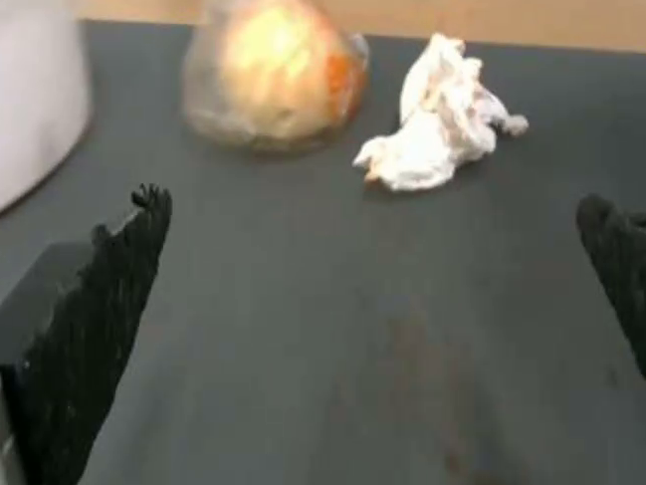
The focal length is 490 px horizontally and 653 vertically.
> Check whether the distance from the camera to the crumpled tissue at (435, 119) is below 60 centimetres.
Yes.
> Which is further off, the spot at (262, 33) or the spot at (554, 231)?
spot at (262, 33)
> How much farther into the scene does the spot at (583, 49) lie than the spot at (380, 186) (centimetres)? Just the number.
8.1
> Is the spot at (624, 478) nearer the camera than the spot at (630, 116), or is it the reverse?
spot at (624, 478)
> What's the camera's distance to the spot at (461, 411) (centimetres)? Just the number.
16.3
